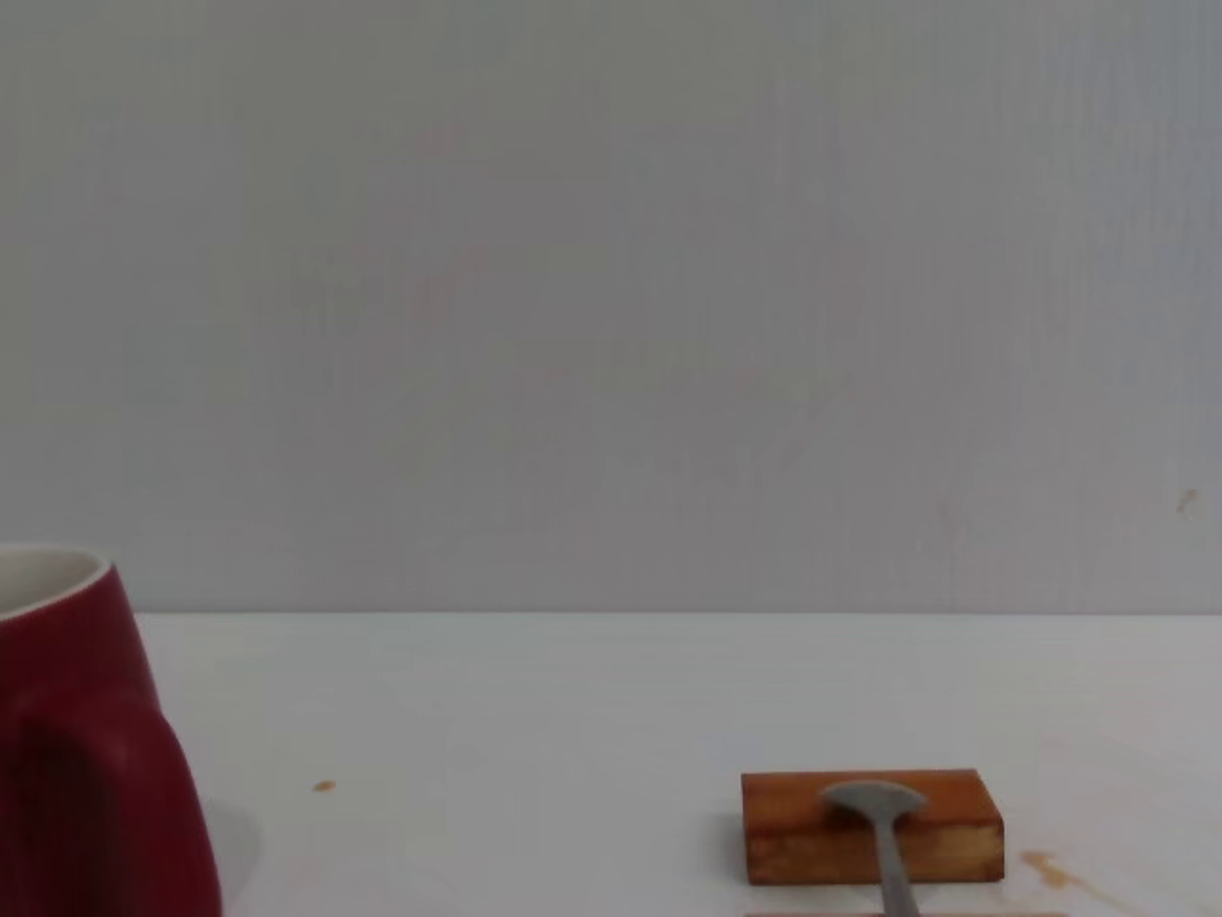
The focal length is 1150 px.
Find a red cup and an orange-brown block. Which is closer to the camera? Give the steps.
Red cup: at (104, 835), depth: about 21.9 cm
Orange-brown block: at (804, 841), depth: about 28.2 cm
Comparison: 21.9 < 28.2
Closer: red cup
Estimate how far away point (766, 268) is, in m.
0.44
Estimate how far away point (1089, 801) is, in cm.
31.8
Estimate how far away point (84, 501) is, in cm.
50.8
